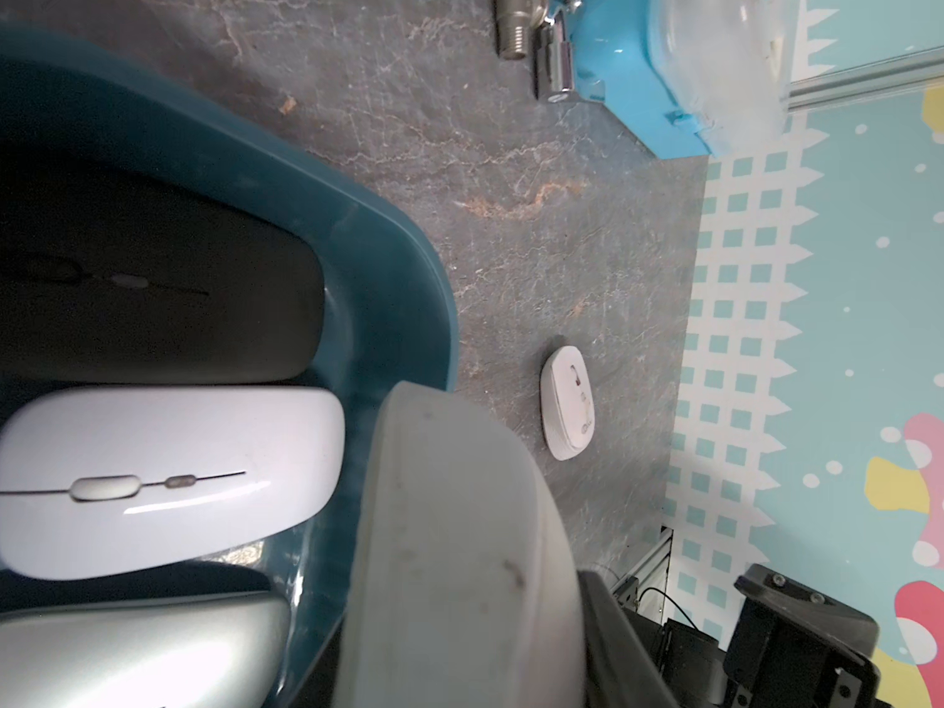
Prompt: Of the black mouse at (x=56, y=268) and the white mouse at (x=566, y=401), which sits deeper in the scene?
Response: The white mouse is more distant.

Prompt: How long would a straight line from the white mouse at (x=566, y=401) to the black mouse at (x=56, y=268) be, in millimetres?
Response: 314 mm

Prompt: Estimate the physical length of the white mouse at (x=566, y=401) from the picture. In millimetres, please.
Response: My estimate is 89 mm.

